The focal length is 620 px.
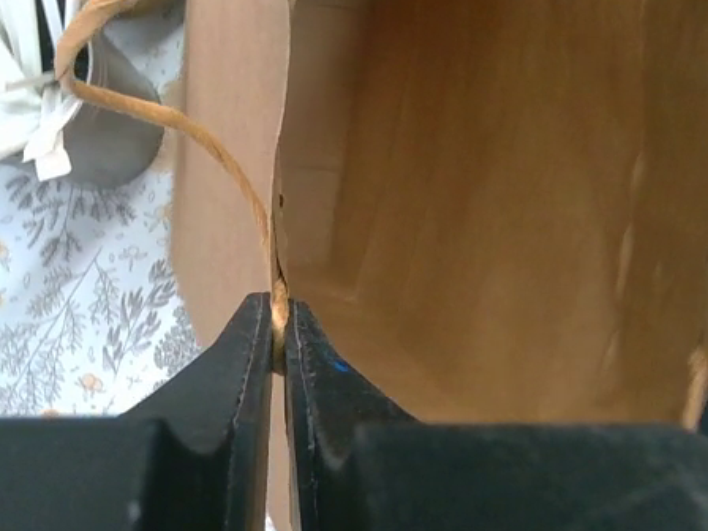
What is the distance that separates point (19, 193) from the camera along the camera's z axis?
461mm

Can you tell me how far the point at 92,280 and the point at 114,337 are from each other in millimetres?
48

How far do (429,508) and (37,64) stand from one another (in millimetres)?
413

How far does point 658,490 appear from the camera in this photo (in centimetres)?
3.3

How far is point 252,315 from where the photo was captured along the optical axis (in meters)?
0.128

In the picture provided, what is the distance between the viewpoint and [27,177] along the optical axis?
46.1 centimetres

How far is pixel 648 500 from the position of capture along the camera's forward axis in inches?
1.30

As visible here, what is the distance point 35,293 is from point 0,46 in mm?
199

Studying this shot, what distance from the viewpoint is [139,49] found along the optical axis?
0.467 m

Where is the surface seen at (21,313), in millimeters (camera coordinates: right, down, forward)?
(-261, 38, 461)

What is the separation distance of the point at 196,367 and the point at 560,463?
0.073 metres

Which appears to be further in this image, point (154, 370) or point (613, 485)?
point (154, 370)

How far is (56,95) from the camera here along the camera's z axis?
366 mm

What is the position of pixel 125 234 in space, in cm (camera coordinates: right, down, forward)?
(-17.8, -2.4, 46.7)

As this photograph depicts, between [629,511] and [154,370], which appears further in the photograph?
[154,370]

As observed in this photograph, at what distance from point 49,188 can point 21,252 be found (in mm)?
55

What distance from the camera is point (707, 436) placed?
0.499 meters

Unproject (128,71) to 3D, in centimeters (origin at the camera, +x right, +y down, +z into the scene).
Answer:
(-15.0, -12.9, 39.4)

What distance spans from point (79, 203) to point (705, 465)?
0.492 metres

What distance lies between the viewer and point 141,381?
46.8 cm
